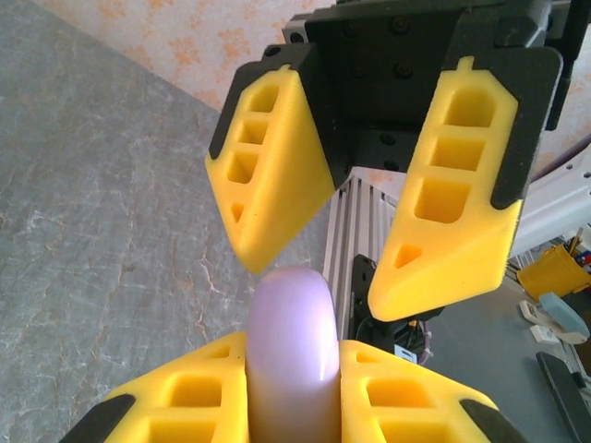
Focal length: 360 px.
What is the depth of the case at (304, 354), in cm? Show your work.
True span ≈ 1.9 cm
Endpoints: (246, 356), (338, 354)
Span in the image = √((338 - 246)² + (356 - 354)²) = 92 px
Depth = focal length × true span / span in the image = 360 × 1.9 / 92 = 7.4 cm
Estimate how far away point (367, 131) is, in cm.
14.8
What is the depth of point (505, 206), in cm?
7.7
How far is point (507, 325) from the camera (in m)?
0.69
